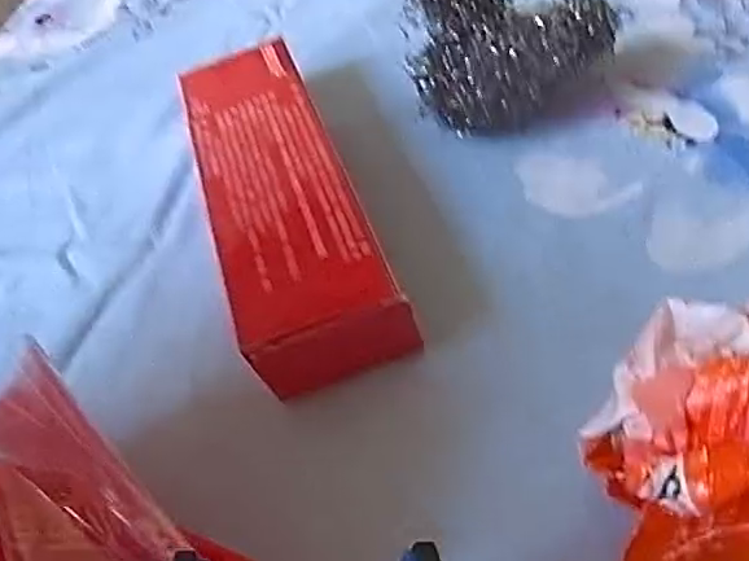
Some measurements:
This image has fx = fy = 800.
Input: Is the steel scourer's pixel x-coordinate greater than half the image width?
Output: Yes
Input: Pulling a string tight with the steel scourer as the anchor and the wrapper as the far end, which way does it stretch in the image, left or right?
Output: Left
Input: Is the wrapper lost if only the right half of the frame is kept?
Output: Yes
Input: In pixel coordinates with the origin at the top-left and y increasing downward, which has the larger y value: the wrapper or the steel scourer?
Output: The wrapper
